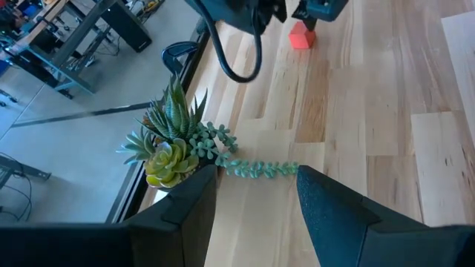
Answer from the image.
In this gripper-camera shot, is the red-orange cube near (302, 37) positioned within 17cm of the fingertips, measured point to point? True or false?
false
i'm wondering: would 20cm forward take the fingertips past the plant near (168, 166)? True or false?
true
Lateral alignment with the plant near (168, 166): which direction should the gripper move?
left
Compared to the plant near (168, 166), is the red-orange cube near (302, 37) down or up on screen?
up
